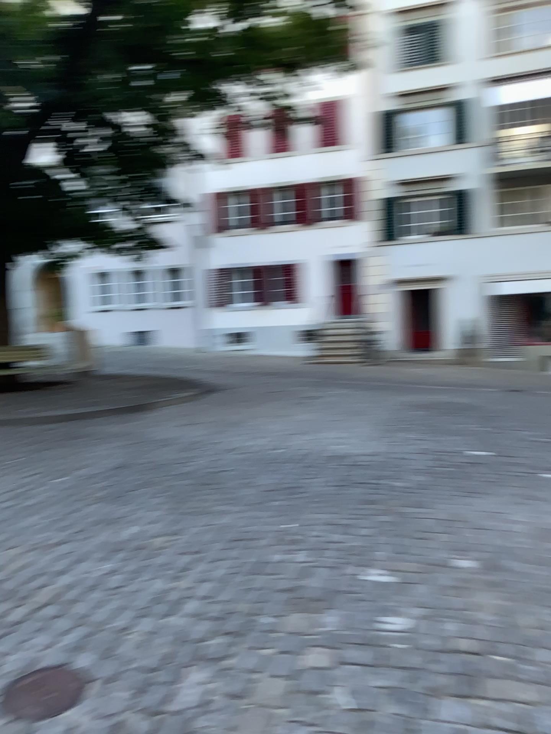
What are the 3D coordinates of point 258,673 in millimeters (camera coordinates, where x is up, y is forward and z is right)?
(-1157, 2232, -59)

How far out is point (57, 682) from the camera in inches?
86.5

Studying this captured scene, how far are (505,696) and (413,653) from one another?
36 cm

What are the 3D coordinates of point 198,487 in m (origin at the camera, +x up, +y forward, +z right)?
(-0.99, 4.66, -0.59)

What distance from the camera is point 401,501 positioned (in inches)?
166

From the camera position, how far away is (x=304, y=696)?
2.10 metres

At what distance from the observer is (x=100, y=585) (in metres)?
2.98

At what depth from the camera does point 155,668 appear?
7.45 ft

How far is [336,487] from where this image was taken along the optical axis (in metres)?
4.59

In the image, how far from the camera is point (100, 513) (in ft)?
13.4

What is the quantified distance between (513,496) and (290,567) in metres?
2.03

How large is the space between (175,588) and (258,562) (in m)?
0.49

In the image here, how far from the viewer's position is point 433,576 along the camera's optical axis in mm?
3016

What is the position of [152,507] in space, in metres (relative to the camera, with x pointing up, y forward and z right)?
(-1.02, 4.18, -0.84)

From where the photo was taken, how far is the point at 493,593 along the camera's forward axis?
2830 mm
